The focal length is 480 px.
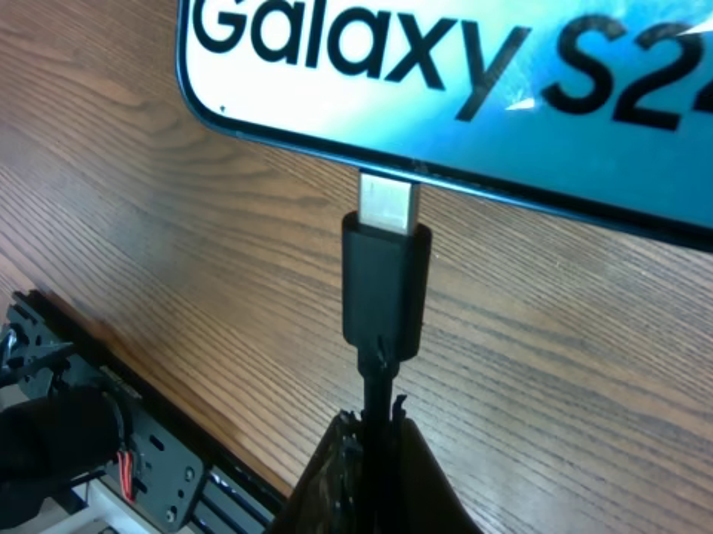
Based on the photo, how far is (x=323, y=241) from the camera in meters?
0.323

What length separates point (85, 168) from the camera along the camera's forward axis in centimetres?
42.2

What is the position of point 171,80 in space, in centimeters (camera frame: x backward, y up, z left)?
(-37.4, 14.2, 14.0)

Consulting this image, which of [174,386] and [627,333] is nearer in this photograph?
[627,333]

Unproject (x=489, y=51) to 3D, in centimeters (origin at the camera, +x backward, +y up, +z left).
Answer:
(-4.7, 2.2, -1.3)

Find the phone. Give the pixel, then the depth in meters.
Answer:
(510,89), 0.047 meters

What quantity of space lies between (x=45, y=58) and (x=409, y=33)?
0.501 meters

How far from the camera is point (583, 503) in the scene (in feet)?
0.857

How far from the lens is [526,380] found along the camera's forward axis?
0.271m

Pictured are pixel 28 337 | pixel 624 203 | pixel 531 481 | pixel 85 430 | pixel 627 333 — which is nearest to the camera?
pixel 624 203

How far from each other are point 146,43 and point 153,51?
0.42 inches

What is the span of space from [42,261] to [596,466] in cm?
47.8

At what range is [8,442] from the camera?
28.6 cm

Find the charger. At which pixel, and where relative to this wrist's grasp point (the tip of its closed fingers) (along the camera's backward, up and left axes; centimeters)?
[388, 282], offset (1.1, 3.2, 0.0)

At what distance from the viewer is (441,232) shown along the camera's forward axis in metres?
0.287

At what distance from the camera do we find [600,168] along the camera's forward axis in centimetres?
4.4

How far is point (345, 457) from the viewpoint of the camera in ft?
0.240

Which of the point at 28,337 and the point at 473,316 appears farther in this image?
the point at 28,337

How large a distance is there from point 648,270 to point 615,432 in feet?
0.293
